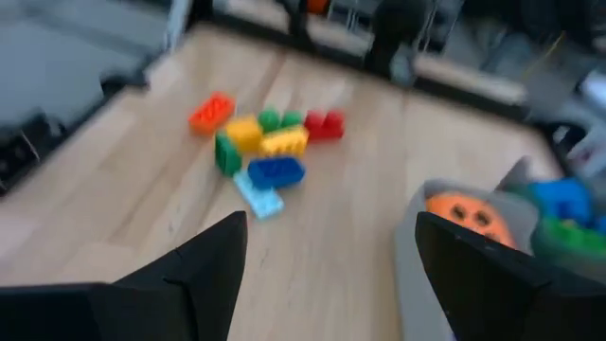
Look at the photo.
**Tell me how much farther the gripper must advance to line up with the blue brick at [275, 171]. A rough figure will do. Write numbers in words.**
Twenty-four centimetres.

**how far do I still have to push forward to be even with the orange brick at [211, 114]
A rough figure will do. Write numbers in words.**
Thirty-one centimetres.

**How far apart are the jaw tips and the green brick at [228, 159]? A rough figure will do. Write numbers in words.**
Twenty-six centimetres.

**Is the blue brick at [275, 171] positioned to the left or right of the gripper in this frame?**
Left.

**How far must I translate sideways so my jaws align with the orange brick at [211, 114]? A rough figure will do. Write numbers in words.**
Left by fourteen centimetres.

